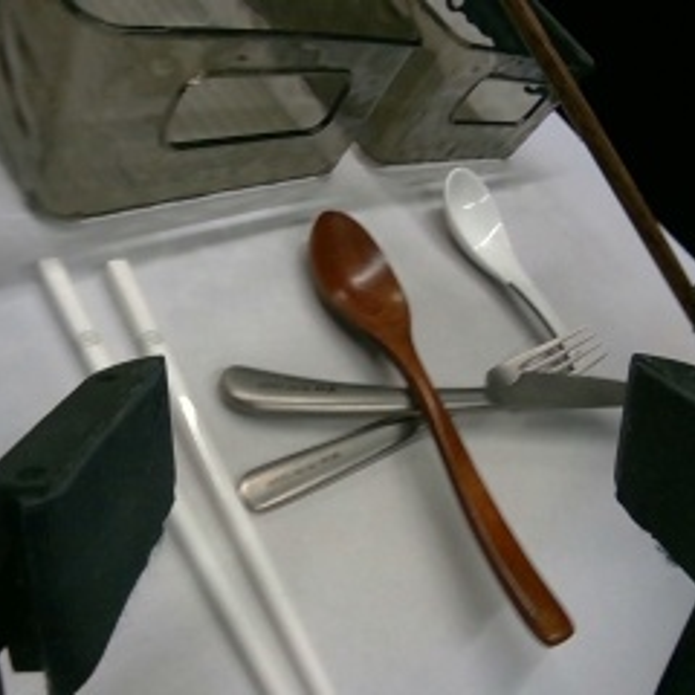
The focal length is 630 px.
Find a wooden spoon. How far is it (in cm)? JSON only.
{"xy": [354, 276], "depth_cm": 25.2}
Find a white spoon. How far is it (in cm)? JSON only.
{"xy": [476, 224], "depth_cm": 33.2}
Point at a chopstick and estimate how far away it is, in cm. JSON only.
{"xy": [85, 337], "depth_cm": 19.2}
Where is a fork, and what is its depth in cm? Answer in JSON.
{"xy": [302, 470], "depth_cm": 20.5}
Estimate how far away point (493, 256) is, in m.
0.33
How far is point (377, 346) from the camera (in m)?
0.26
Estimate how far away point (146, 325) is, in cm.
20.4
